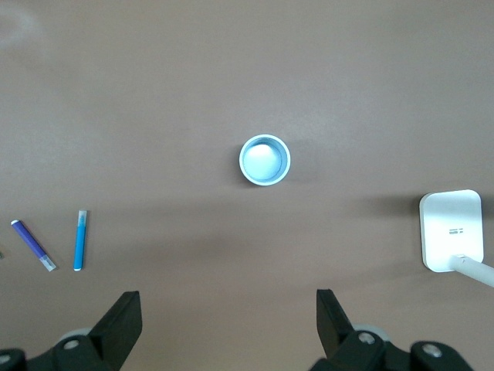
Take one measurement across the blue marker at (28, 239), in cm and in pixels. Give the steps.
Real size: about 13.1 cm
Edge pixels: (13, 220), (52, 269)
Apparent size = sqrt((52 - 13)^2 + (269 - 220)^2) = 63 px
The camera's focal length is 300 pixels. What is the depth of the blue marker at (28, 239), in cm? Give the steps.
Depth = focal length * real size / apparent size = 300 * 13.1 / 63 = 62.4 cm
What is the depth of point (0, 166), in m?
0.627
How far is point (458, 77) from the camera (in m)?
0.603
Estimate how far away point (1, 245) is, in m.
0.643
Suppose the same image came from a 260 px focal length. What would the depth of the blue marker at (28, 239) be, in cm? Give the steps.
Depth = focal length * real size / apparent size = 260 * 13.1 / 63 = 54.1 cm
